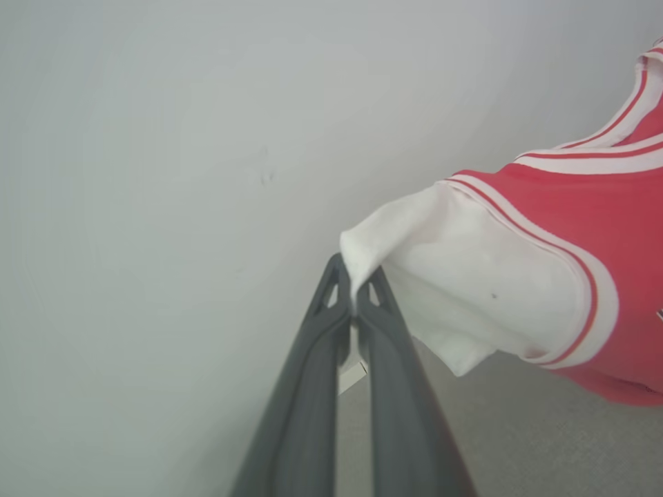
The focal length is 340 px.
Input: Out of the spot at (524, 383) and the spot at (342, 118), which is closer in?
Output: spot at (524, 383)
Input: Depth reading at the spot at (305, 43)? Give it in centimetres.
Output: 36.9
Input: How far is the spot at (284, 84) from me, looking through this camera? Give it in centimetres.
Output: 38.6
